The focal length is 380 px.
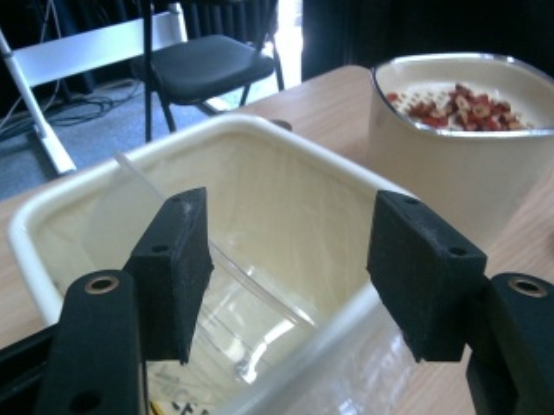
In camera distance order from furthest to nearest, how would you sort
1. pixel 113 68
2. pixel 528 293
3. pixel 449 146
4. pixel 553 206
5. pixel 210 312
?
1. pixel 113 68
2. pixel 553 206
3. pixel 210 312
4. pixel 449 146
5. pixel 528 293

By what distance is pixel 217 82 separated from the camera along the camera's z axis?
1.055 meters

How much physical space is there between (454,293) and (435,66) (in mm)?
345

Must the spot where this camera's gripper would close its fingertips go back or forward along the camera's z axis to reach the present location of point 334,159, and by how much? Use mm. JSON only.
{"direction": "forward", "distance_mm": 94}

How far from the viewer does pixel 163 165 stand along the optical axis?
0.230 m

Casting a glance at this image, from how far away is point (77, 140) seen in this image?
5.463 ft

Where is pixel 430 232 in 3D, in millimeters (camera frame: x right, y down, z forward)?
(31, 5, 79)

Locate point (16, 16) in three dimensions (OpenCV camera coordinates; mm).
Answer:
(-1130, -830, 1556)

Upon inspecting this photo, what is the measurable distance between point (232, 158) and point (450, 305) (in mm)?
206

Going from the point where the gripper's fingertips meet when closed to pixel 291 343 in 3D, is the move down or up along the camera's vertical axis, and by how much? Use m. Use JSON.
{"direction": "down", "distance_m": 0.090}

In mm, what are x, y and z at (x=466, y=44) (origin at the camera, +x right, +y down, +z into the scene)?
(637, -552, 1296)

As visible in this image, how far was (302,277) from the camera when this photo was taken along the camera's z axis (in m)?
0.281

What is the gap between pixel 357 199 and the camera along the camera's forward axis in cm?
20.5

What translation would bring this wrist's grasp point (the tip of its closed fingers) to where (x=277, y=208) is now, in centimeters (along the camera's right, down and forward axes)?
(-0.3, -0.7, 14.8)

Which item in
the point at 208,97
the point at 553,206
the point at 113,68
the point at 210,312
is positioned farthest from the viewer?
the point at 113,68

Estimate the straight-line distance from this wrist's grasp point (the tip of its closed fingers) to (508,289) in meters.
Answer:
0.060

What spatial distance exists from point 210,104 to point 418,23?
947mm

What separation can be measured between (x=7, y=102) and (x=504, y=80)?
2.113m

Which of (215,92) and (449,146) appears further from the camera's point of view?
(215,92)

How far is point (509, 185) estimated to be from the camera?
293 millimetres

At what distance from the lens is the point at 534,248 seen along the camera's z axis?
34.9 centimetres

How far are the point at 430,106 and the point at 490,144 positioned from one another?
73mm

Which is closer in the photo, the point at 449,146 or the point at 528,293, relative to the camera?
the point at 528,293

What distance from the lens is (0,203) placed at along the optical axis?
1.351 feet

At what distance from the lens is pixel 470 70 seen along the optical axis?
36.0 cm

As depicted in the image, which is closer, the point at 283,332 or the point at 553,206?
the point at 283,332
